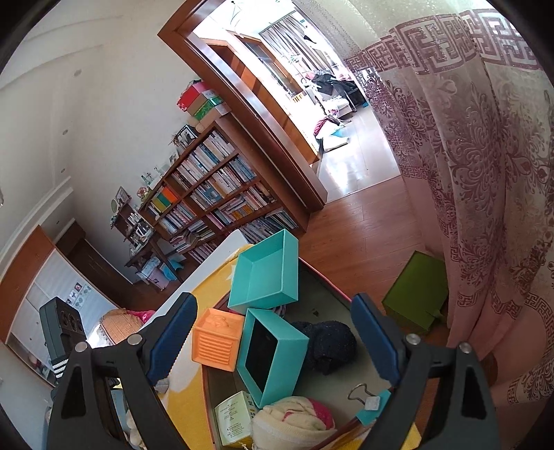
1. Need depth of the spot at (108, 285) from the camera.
13.3 ft.
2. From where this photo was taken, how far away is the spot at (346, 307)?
0.7 ft.
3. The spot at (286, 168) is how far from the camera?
5.3 ft.
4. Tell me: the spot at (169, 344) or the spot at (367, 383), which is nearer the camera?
The spot at (169, 344).
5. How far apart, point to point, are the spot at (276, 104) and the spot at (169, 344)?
9.0 ft.
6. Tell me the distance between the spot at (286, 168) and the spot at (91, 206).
12.3 ft.
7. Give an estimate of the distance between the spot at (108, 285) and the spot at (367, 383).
19.1 ft.
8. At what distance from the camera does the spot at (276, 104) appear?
7.4 ft.
